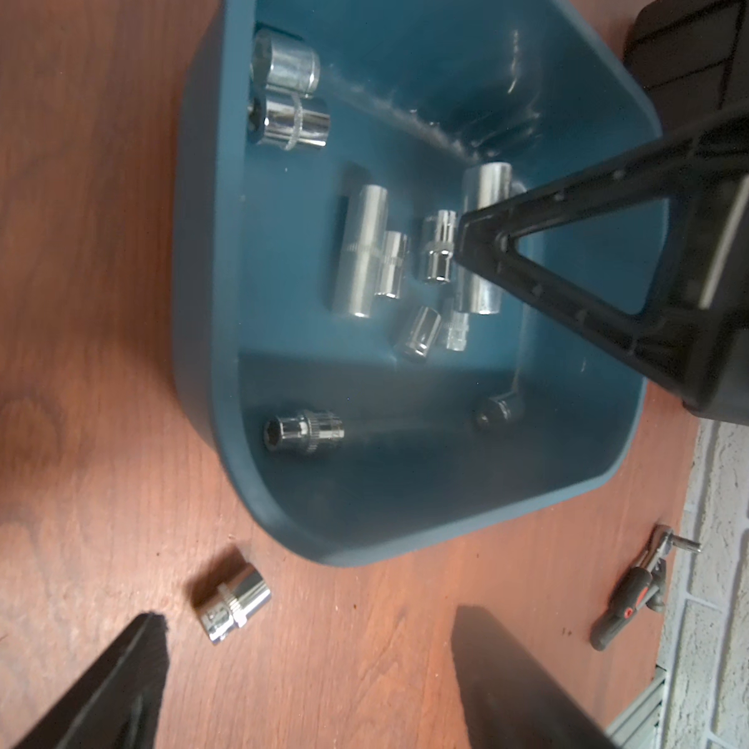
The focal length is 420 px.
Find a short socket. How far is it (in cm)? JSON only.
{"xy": [238, 599], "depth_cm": 15.2}
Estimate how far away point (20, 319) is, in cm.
11.6
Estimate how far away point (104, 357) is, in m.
0.130
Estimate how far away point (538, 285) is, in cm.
14.5
